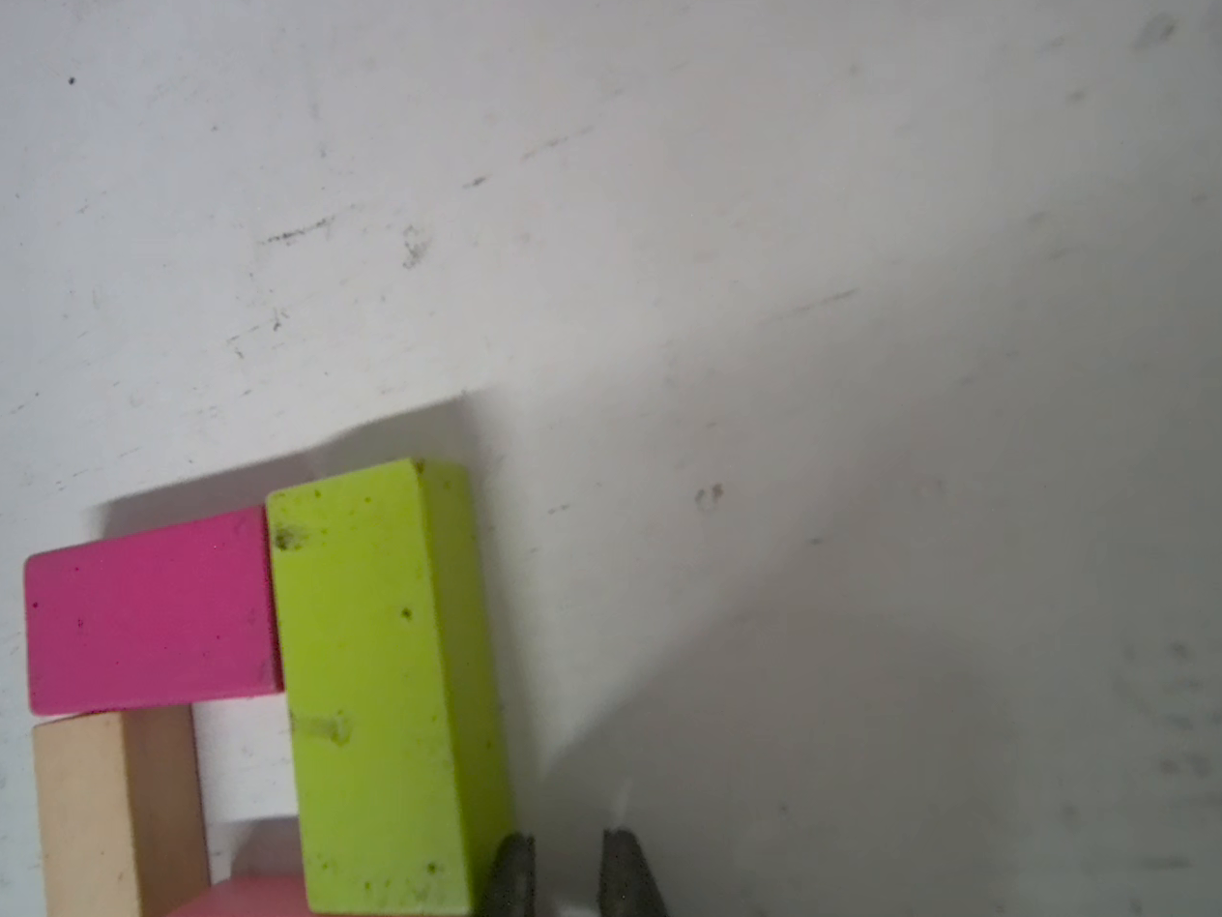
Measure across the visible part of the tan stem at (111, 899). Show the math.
Real size ≈ 2.8 cm
Edge pixels: (47, 905), (201, 892)
Size in pixels = √((201 − 47)² + (905 − 892)²) = 155 px
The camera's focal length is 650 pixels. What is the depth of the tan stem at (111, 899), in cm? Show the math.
Depth = focal length × real size / size in pixels = 650 × 2.8 / 155 = 11.7 cm
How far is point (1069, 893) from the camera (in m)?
0.08
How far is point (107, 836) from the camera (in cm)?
11.5
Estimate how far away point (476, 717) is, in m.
0.10
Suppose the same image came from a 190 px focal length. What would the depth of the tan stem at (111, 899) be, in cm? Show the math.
Depth = focal length × real size / size in pixels = 190 × 2.8 / 155 = 3.4 cm
